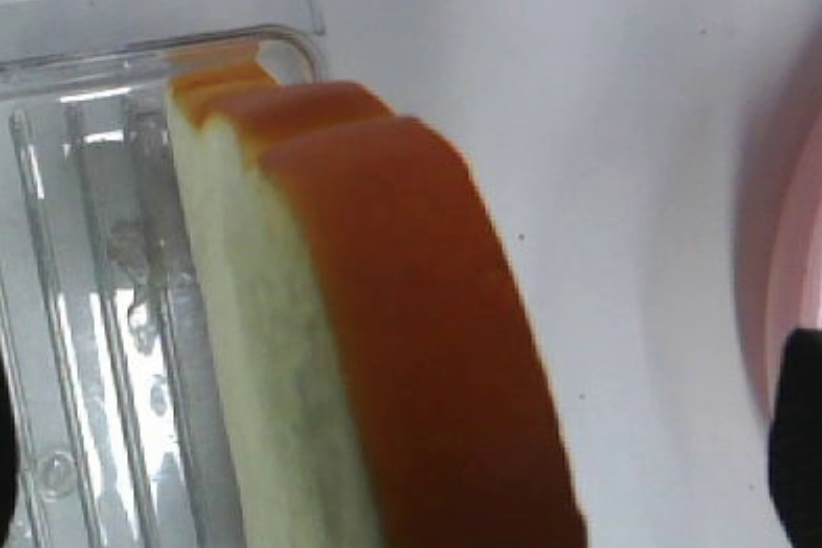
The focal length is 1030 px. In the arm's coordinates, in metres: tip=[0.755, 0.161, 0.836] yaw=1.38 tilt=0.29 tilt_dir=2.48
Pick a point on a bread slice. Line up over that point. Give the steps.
Bread slice: at (417, 534)
Spot straight below the gripper: (390, 409)
Gap right in the picture ≈ -0.002 m
Gap up in the picture ≈ 0.001 m
Picture right, in the arm's axes = (cos(yaw), sin(yaw)) = (cos(1.38), sin(1.38)) = (0.190, 0.982)
Picture up, in the arm's axes = (-sin(yaw), cos(yaw)) = (-0.982, 0.190)
Move = gap right × picture right + gap up × picture up = -0.002 × (0.190, 0.982) + 0.001 × (-0.982, 0.190) = (-0.001, -0.002) m
Target = tip + move = (0.755, 0.161) + (-0.001, -0.002) = (0.754, 0.159) m
Length of the move = √((-0.001)² + (-0.002)²) = 0.002 m
Lined up before the move (within 0.02 m)? 0.002 < 0.02, so yes
